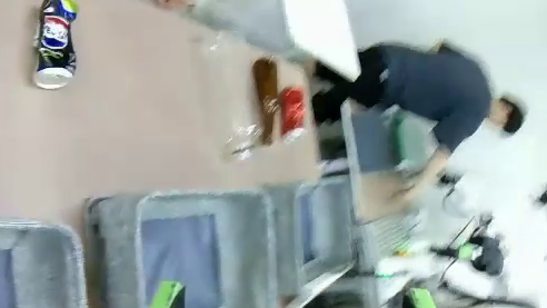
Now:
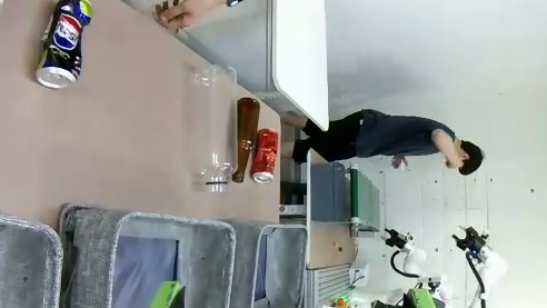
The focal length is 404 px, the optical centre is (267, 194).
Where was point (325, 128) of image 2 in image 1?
[352, 79]
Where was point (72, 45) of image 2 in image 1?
[63, 43]
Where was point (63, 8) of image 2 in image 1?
[47, 10]
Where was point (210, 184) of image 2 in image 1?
[237, 152]
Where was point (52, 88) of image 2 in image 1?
[53, 89]
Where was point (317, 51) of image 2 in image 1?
[331, 2]
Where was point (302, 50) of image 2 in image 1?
[315, 3]
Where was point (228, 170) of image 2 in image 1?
[254, 135]
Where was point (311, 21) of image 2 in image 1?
out of view
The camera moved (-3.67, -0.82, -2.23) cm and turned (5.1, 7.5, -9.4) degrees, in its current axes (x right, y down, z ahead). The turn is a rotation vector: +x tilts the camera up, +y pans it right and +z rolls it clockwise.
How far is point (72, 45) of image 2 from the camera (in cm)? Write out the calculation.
Same point in image 1: (63, 43)
Lens distortion: too large to triangulate
Depth by eye ≈ 42.7 cm
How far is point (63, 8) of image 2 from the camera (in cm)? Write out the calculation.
Same point in image 1: (47, 10)
Lens distortion: too large to triangulate
Depth by eye ≈ 41.3 cm
